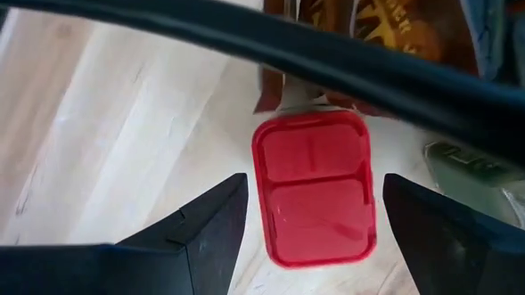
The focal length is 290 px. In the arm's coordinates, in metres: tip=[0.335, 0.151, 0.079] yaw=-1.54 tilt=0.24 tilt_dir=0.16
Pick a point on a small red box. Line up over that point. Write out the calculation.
Small red box: pixel (312, 204)
Where the gripper would land: (317, 180)
Offset right in the picture ≈ -0.002 m
Offset up in the picture ≈ -0.010 m
Picture right, in the arm's axes = (cos(yaw), sin(yaw)) = (cos(-1.54), sin(-1.54)) = (0.031, -1.000)
Picture up, in the arm's axes = (-sin(yaw), cos(yaw)) = (1.000, 0.031)
Move = offset right × picture right + offset up × picture up = -0.002 × (0.031, -1.000) + (-0.010) × (1.000, 0.031) = (-0.010, 0.002) m
Target = tip + move = (0.335, 0.151) + (-0.010, 0.002) = (0.325, 0.153) m
Length of the move = √((-0.010)² + 0.002²) = 0.010 m
Already lined up (within 0.02 m)? 0.010 < 0.02, so yes
